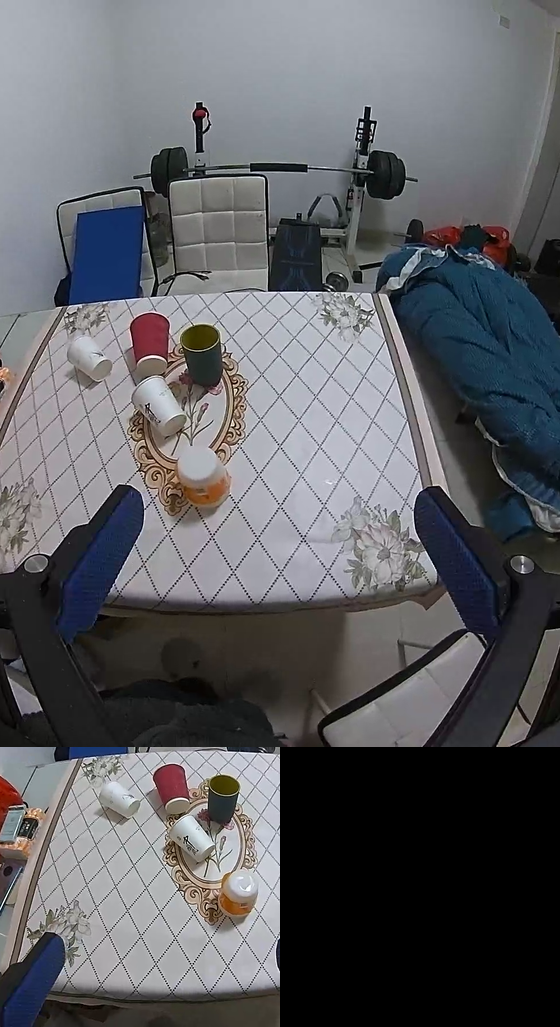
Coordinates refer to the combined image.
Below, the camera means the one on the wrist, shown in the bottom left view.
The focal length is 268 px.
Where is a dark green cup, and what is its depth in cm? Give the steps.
Pixel: (222, 798)
Endpoints: (207, 799), (237, 802)
Span in pixels = √((237 − 207)² + (802 − 799)²) = 30 px
True span ≈ 6.8 cm
Depth = focal length × true span ÷ span in pixels = 268 × 6.8 ÷ 30 = 60.7 cm
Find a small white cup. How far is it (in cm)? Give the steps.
Pixel: (120, 798)
Endpoints: (110, 810), (126, 789)
Span in pixels = √((126 − 110)² + (810 − 789)²) = 26 px
True span ≈ 6.6 cm
Depth = focal length × true span ÷ span in pixels = 268 × 6.6 ÷ 26 = 68.0 cm
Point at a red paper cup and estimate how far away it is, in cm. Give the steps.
Pixel: (171, 788)
Endpoints: (158, 792), (187, 786)
Span in pixels = √((187 − 158)² + (792 − 786)²) = 30 px
True span ≈ 7.4 cm
Depth = focal length × true span ÷ span in pixels = 268 × 7.4 ÷ 30 = 66.1 cm
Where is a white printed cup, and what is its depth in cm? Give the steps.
Pixel: (191, 838)
Endpoints: (182, 850), (203, 829)
Span in pixels = √((203 − 182)² + (850 − 829)²) = 30 px
True span ≈ 6.5 cm
Depth = focal length × true span ÷ span in pixels = 268 × 6.5 ÷ 30 = 58.1 cm
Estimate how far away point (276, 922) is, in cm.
51.7
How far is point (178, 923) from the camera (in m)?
0.530
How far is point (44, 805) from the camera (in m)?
0.736
